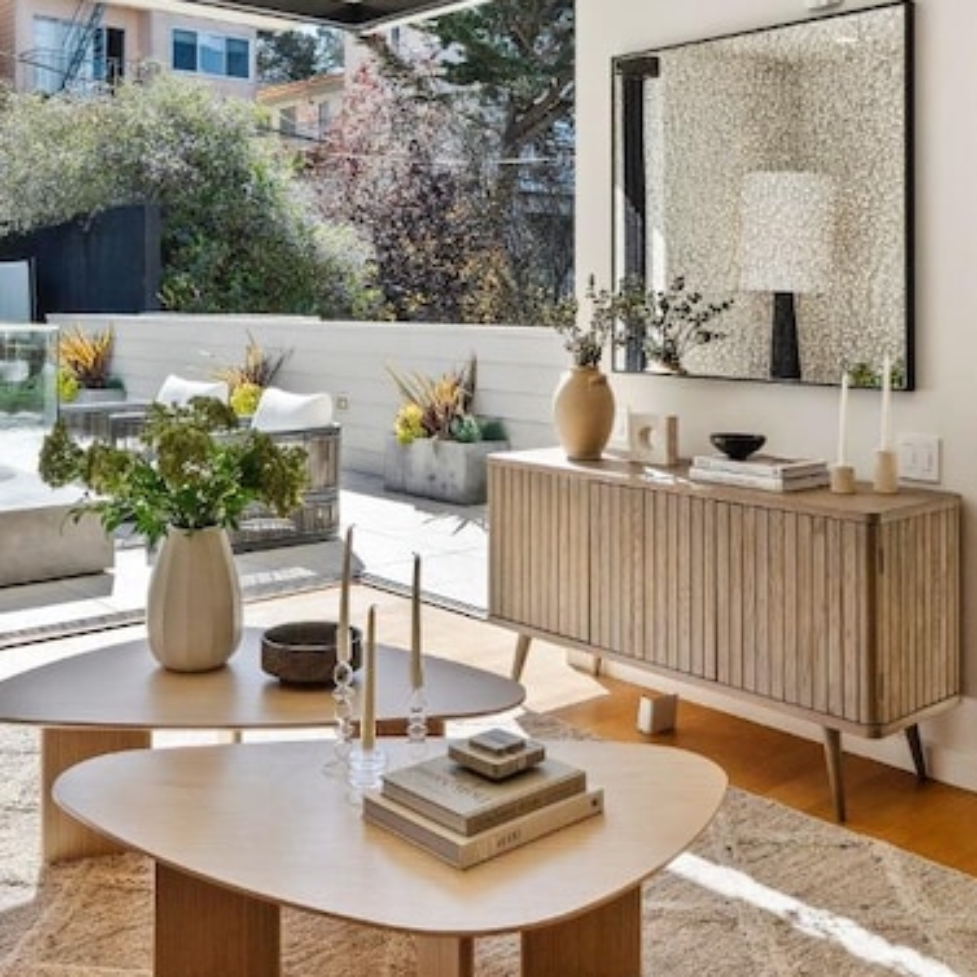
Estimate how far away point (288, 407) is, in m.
6.09
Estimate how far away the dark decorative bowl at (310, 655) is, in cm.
264.8
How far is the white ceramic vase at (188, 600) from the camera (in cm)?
274.8
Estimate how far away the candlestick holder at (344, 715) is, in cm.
226.8
